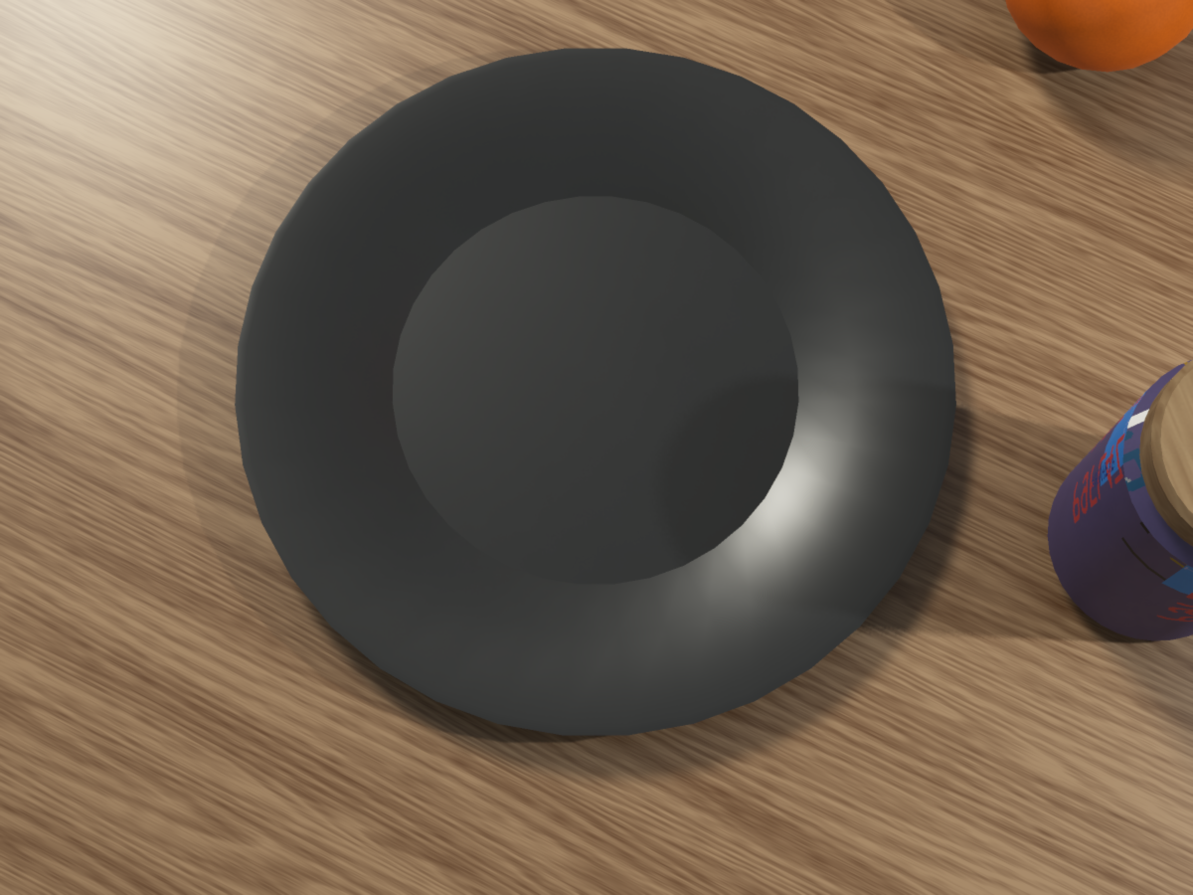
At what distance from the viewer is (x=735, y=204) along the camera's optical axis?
638 mm

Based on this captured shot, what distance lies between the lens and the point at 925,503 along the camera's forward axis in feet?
1.98

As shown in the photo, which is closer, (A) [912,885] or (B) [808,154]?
(A) [912,885]

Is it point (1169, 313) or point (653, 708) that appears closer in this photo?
point (653, 708)

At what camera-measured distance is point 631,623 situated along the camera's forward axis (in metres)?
0.60

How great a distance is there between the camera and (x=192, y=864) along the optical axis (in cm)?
58.9

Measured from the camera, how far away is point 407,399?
24.59 inches

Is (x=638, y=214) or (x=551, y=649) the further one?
(x=638, y=214)

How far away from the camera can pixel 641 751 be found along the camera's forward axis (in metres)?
0.60

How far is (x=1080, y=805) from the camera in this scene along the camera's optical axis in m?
0.59

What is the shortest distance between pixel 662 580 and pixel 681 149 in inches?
5.71

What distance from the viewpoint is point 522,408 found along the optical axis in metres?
0.62

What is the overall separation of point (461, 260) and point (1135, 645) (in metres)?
0.25

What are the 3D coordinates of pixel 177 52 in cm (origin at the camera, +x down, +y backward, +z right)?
(-13.6, -66.2, -14.4)

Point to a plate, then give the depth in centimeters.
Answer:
(596, 391), 62.5 centimeters

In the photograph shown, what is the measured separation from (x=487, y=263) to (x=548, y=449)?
6.7cm

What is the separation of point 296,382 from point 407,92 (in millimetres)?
112

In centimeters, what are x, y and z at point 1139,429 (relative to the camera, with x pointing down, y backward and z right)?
(-0.5, -52.2, 14.7)
